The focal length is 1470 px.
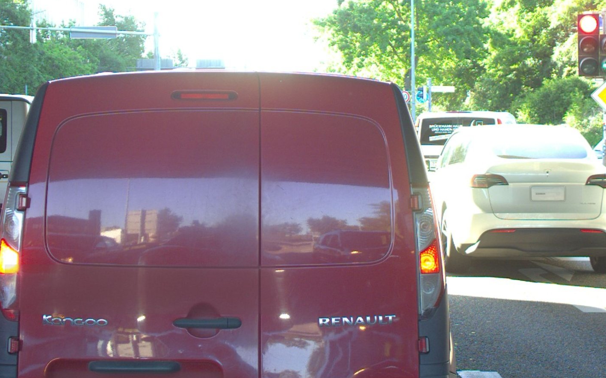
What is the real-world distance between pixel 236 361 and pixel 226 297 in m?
0.23

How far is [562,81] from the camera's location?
7910cm

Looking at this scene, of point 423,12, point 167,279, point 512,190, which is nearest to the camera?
point 167,279

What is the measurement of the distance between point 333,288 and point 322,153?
0.47 meters

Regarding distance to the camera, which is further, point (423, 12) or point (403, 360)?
point (423, 12)

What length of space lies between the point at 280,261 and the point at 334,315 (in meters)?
0.26

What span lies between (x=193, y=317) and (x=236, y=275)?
21cm

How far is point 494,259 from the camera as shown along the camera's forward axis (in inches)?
598

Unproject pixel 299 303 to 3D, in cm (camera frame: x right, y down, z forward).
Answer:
(-1, 39, 507)

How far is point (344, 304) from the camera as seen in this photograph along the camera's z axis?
5.10 meters

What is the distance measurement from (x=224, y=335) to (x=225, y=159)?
23.9 inches

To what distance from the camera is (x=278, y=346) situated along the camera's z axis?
201 inches

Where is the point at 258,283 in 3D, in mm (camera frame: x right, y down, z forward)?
(-157, 329, 5127)

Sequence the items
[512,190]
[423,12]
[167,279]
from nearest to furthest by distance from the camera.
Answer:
1. [167,279]
2. [512,190]
3. [423,12]

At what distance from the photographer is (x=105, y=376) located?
510cm

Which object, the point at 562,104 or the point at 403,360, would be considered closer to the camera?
the point at 403,360

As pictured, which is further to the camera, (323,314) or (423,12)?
(423,12)

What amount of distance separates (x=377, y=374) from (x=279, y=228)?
61 cm

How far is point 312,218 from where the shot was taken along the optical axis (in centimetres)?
510

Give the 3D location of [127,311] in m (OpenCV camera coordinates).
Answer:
(-0.61, 0.42, 5.08)

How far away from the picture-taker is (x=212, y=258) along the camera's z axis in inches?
200

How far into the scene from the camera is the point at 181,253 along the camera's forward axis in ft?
16.6

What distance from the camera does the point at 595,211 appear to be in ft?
49.0
